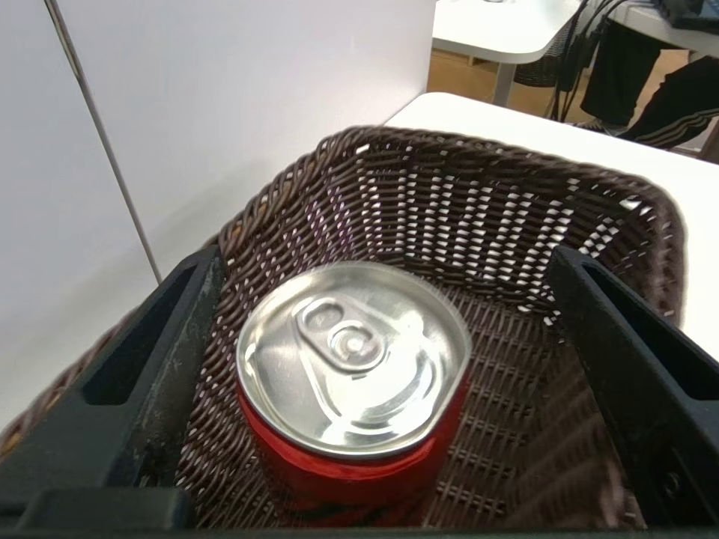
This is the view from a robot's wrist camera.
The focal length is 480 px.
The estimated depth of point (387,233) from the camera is 36.7 centimetres.
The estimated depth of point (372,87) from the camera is 50.7 centimetres.
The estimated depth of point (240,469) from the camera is 25.8 centimetres.
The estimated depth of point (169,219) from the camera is 33.0 centimetres.
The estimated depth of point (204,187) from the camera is 34.7 centimetres.
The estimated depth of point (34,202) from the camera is 24.8 centimetres.
